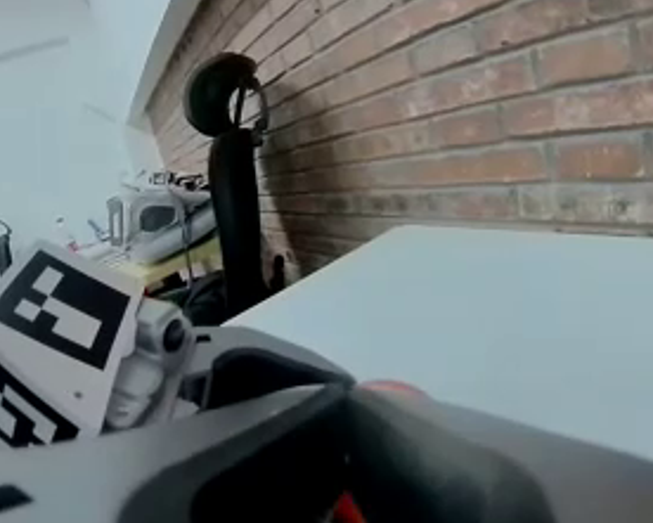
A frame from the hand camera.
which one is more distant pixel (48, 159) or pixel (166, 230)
Pixel (48, 159).
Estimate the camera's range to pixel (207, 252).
1093 mm.
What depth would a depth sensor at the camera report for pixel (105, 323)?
151 mm.
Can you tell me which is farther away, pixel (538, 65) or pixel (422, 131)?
Pixel (422, 131).
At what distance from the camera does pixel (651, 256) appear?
286 mm.
